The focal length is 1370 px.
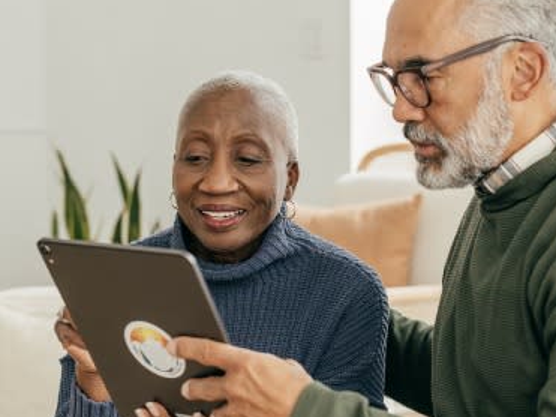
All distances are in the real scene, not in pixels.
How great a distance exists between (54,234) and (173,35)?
2.85 feet

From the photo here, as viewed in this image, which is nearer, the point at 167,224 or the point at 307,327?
the point at 307,327

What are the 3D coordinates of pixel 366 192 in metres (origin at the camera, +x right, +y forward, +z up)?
(0.23, 3.55, 0.04)

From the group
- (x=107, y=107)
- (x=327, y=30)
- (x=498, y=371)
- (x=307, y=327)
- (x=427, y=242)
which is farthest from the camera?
(x=107, y=107)

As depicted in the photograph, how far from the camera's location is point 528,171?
151 cm

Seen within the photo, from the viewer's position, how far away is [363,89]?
4575 mm

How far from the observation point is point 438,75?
152 centimetres

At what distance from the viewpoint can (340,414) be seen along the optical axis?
1.30 meters

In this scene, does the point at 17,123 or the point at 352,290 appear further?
the point at 17,123

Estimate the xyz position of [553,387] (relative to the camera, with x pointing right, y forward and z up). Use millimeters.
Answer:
(261, 1312, -170)

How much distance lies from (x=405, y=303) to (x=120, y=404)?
134cm

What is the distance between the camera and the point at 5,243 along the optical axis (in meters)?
5.71

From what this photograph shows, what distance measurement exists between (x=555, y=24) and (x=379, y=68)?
0.66ft

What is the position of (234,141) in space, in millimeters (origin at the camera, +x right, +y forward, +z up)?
(-58, 1837, 89)

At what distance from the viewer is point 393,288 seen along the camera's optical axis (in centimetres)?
298

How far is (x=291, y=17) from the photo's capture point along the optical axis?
15.2 feet

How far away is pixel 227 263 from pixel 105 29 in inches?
145

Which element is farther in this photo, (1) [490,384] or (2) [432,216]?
(2) [432,216]

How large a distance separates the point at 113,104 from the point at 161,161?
0.36m

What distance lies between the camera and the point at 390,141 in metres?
4.64

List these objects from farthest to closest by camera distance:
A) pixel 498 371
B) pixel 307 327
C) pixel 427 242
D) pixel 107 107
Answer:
pixel 107 107 > pixel 427 242 > pixel 307 327 > pixel 498 371

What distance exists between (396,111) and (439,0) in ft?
0.45

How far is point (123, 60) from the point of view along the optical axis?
5.37 meters
